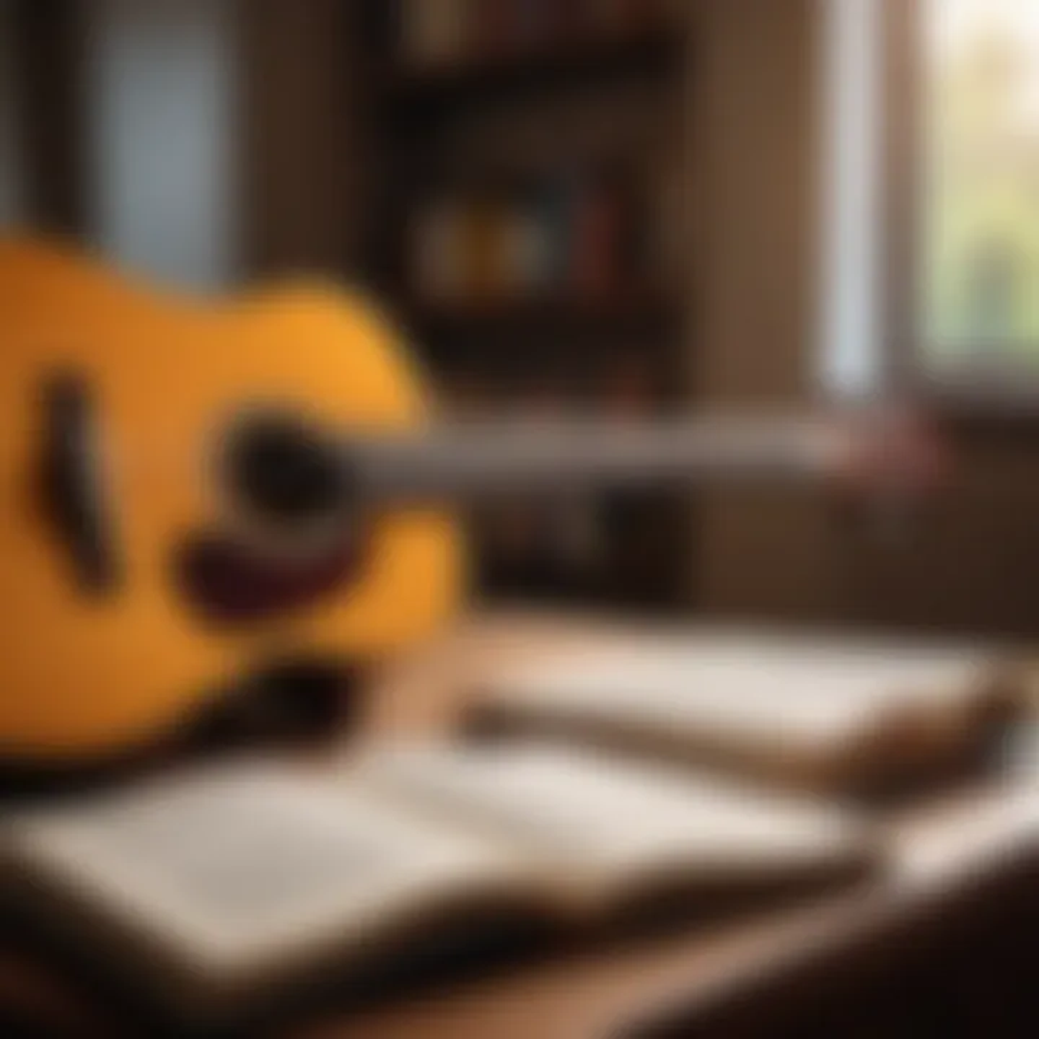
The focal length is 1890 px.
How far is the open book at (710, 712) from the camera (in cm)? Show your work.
Edge pixels: (474, 691), (1012, 723)
Actual size ≈ 22.7 cm
Apparent size = √((1012 - 474)² + (723 - 691)²) = 539 px
Depth = focal length · actual size / apparent size = 1890 · 22.7 / 539 = 79.6 cm
